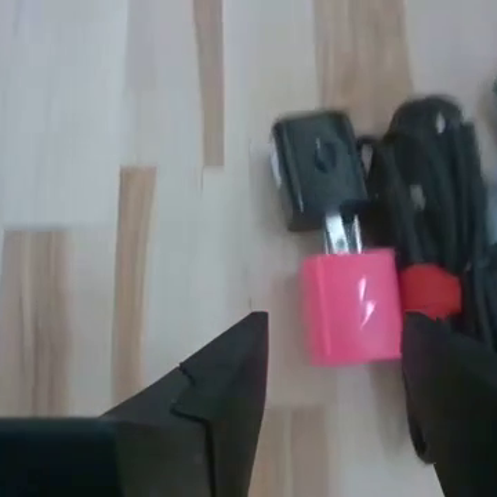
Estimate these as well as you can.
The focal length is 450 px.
remaining stroke from the jaw tips to the pink block located at (351,307)	42 mm
the pink block located at (351,307) side-to-side offset from the gripper axis	9 mm to the right
